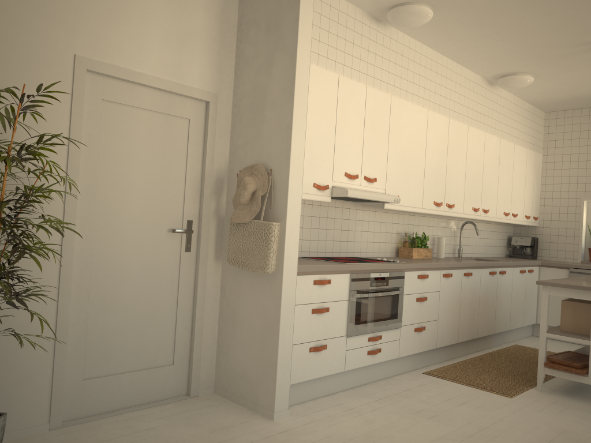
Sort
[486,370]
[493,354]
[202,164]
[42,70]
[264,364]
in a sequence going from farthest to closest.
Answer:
[493,354] → [486,370] → [202,164] → [264,364] → [42,70]

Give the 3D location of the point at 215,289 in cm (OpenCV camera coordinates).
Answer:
(-55, 49, 350)

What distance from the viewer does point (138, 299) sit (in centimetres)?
313

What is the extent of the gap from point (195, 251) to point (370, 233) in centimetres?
189

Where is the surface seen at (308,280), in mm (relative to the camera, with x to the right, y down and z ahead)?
(85, 410, 3333)

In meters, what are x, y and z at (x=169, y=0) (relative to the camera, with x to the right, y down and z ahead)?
(-0.78, -1.34, 3.17)

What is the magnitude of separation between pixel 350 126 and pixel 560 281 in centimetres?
212

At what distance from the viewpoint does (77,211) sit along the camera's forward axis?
284 centimetres

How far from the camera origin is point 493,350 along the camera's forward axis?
5.38 meters

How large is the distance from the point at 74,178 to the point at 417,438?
2422 millimetres

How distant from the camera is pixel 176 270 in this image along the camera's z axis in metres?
3.32

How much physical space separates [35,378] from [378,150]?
2.92 m

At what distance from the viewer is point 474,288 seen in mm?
5028

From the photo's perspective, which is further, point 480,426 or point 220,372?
point 220,372

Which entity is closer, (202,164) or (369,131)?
(202,164)

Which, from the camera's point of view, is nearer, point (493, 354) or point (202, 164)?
point (202, 164)

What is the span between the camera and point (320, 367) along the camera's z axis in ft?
11.3

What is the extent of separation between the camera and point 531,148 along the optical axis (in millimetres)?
6572

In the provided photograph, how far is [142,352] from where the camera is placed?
316 cm

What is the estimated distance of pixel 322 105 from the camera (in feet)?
12.2

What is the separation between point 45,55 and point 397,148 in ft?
9.17

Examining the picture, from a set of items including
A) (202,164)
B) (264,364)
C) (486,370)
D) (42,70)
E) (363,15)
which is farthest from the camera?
(486,370)

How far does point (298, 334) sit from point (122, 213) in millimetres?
1322
